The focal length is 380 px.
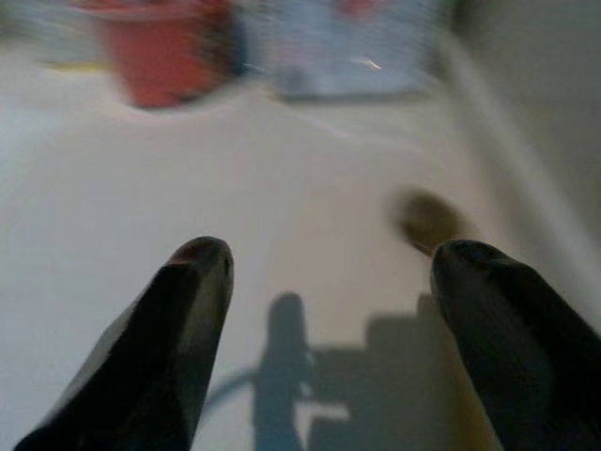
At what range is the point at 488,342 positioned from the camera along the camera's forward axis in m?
0.076

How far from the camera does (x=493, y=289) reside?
0.074m

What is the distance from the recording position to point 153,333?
63 millimetres

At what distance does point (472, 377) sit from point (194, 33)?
32.7cm

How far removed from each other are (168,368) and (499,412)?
6.2cm

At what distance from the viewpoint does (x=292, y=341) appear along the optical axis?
0.506ft

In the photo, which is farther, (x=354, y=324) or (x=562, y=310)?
(x=354, y=324)

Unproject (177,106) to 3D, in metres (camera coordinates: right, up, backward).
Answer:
(-0.109, 0.101, -0.334)

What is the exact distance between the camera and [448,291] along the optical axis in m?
0.094

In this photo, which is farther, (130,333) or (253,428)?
(253,428)

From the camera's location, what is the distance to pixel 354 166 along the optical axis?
25.7cm

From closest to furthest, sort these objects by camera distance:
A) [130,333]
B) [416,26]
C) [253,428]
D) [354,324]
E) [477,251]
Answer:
[130,333] → [477,251] → [253,428] → [354,324] → [416,26]

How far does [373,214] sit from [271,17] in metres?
0.169

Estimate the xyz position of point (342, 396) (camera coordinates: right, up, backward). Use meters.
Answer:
(0.015, -0.064, -0.137)

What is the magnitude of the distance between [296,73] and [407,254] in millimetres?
180

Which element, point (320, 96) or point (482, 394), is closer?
point (482, 394)

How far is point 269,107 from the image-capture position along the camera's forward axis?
1.093 ft

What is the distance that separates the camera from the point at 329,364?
147 millimetres

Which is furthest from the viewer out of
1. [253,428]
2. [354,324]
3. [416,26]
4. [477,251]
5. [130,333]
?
[416,26]

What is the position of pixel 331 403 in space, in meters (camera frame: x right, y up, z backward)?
(0.011, -0.065, -0.135)

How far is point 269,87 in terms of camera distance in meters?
0.305
